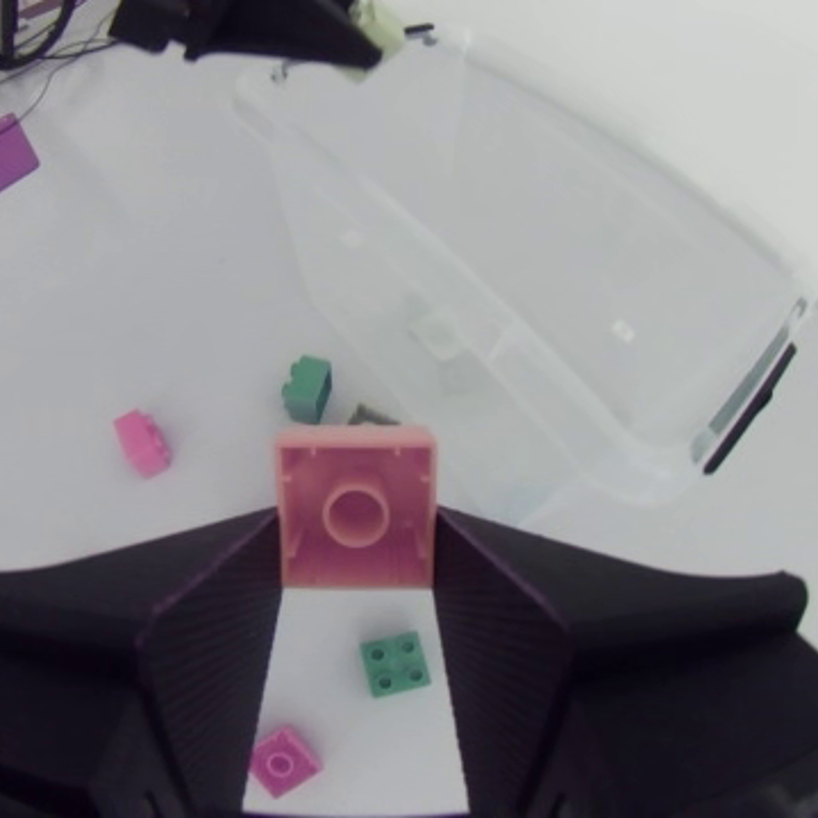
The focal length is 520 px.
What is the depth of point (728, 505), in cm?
29.9
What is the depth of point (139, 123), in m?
0.530
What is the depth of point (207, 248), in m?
0.412
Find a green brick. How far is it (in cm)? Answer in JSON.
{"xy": [396, 671], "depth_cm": 23.6}
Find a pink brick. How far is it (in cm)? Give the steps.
Pixel: (351, 469)
Edges: (278, 506), (435, 506)
Size in the image = 435 − 278 = 157 px
Actual size ≈ 3.1 cm
Distance from the camera = focal length × actual size ÷ size in the image = 520 × 3.1 ÷ 157 = 10.3 cm
